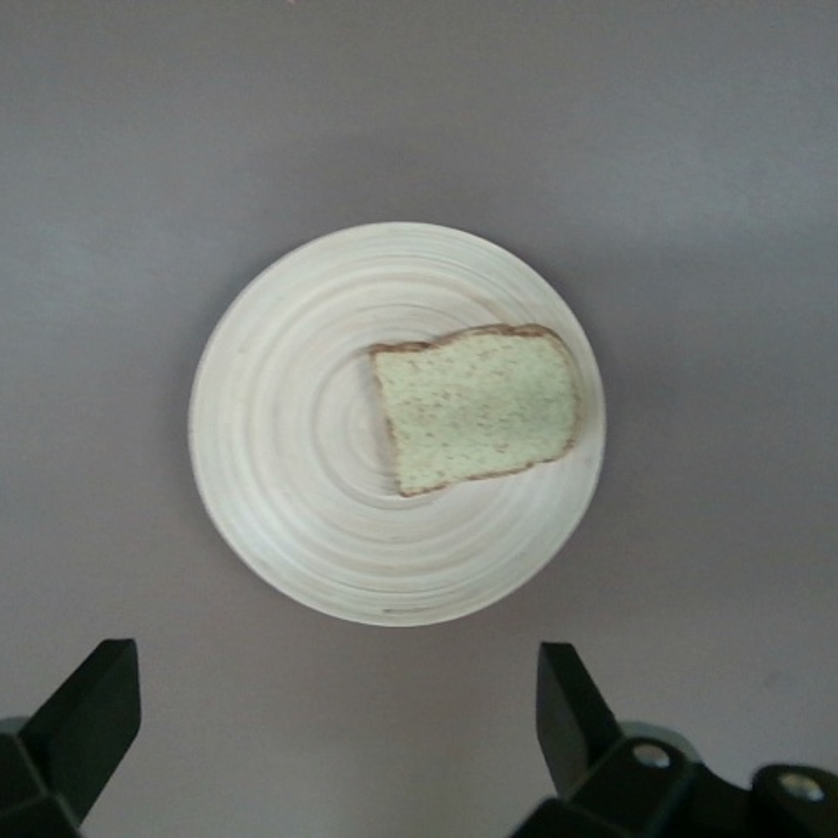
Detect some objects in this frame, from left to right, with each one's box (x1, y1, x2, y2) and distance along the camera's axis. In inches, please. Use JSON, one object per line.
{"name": "white round plate", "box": [189, 223, 606, 625], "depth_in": 20.4}
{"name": "bread slice", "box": [368, 325, 581, 496], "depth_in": 19.5}

